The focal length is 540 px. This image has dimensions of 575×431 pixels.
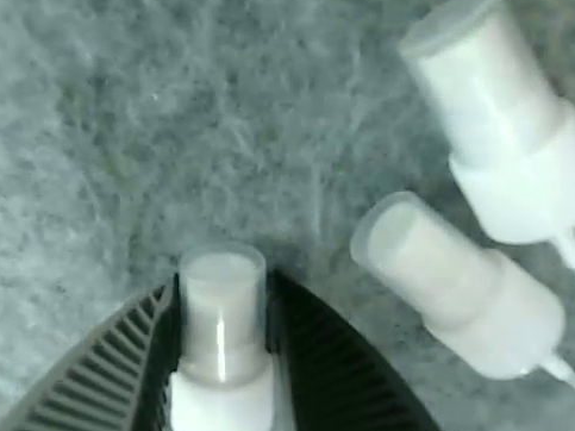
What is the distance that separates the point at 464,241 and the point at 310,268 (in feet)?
0.105

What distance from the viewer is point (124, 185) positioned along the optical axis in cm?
10.9

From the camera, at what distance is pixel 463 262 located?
10.4 cm

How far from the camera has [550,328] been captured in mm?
106

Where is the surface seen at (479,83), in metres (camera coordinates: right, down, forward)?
(0.031, -0.021, 0.090)

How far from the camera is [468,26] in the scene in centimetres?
8.7

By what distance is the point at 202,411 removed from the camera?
0.114 m

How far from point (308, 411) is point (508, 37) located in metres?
0.067

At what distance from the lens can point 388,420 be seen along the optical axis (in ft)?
0.278

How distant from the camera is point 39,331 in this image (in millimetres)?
119

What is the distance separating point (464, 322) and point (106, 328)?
69mm

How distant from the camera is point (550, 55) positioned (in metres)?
0.106

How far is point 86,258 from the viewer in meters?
0.113

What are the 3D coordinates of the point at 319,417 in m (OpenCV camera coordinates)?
(0.005, 0.032, 0.085)

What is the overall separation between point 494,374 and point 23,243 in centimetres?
10.1

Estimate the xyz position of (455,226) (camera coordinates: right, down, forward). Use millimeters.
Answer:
(35, 2, 116)

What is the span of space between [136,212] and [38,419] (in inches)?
1.75
